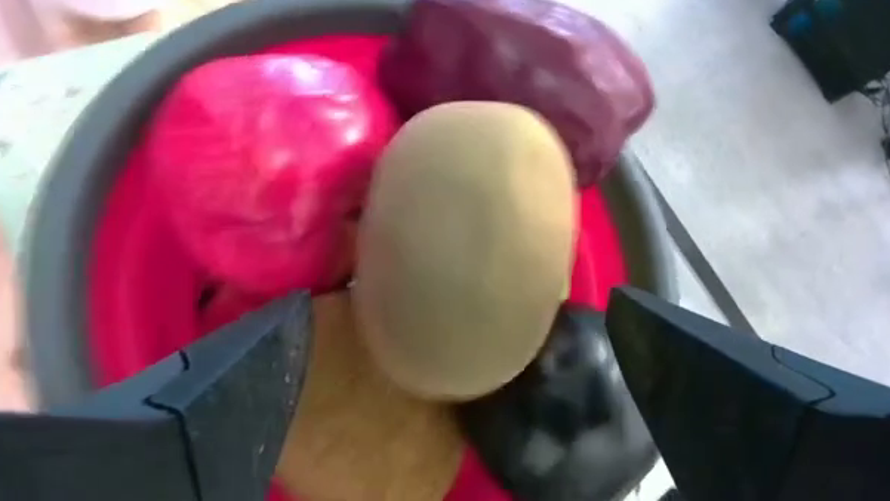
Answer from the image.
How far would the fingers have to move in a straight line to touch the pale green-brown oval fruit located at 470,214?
2.4 cm.
